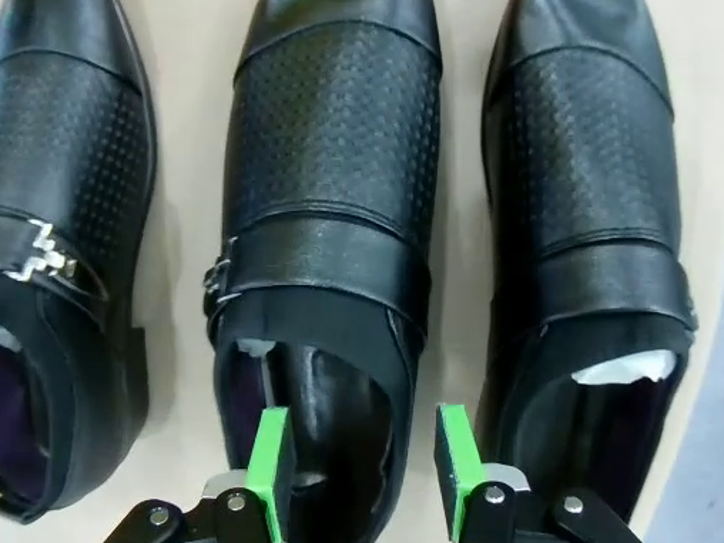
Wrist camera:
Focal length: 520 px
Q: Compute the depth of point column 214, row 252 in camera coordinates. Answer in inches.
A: 9.4 inches
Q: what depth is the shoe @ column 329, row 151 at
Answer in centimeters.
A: 15.9 centimeters
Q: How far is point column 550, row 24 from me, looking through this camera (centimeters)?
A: 17.1 centimeters
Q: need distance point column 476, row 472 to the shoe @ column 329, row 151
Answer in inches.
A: 4.1 inches
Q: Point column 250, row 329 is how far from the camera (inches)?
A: 5.6 inches
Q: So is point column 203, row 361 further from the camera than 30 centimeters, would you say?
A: No
